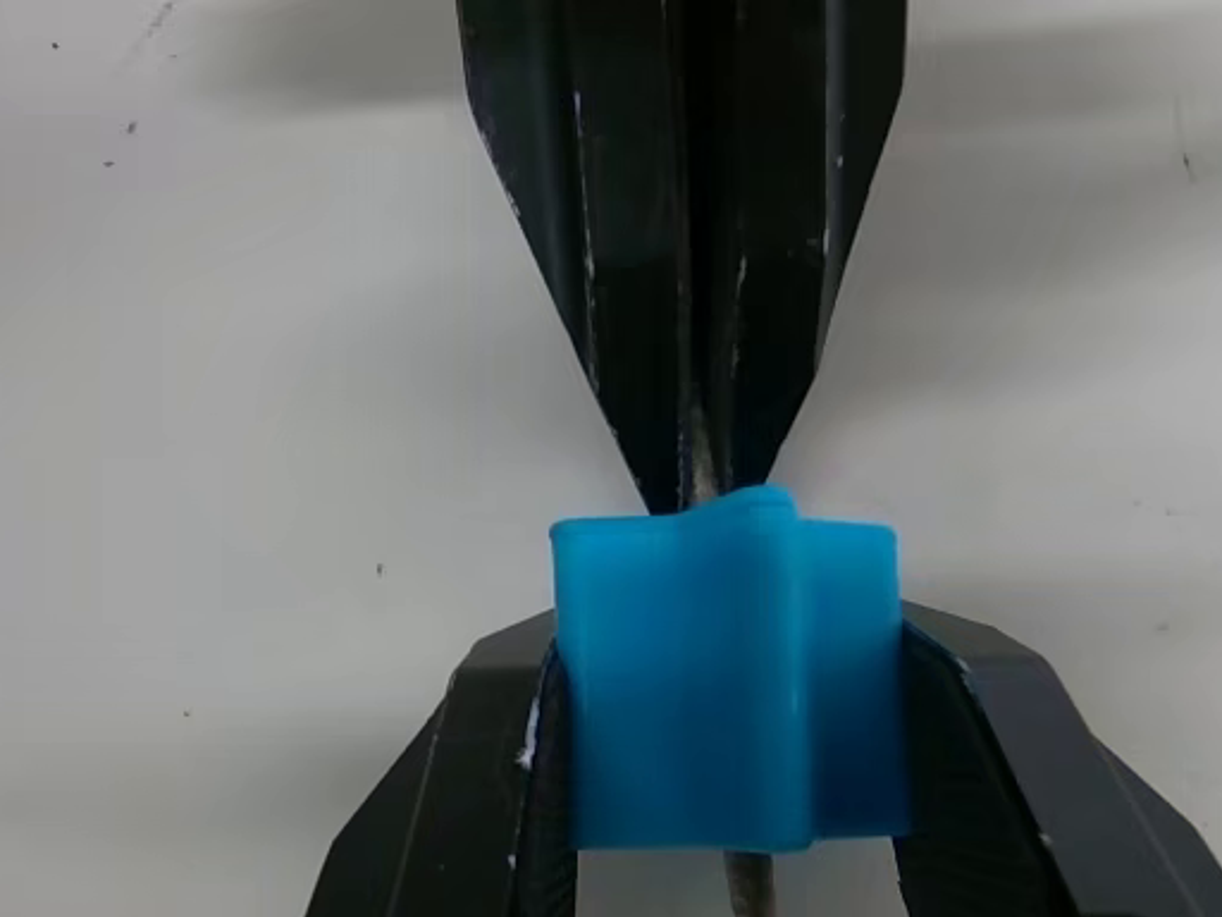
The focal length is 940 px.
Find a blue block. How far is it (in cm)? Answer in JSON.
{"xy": [726, 631], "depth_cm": 7.9}
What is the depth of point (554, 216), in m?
0.082
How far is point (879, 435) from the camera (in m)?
0.104
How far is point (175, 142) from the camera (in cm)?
11.9
